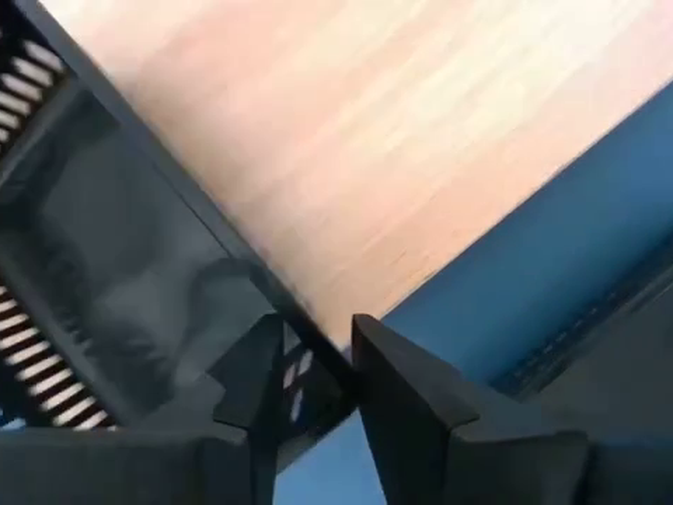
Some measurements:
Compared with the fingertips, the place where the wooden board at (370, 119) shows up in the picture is higher.
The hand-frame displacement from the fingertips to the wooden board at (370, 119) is 1 inch right, 2 inches up and 3 inches forward.
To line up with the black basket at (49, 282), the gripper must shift left.
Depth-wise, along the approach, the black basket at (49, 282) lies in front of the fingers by 3 inches.
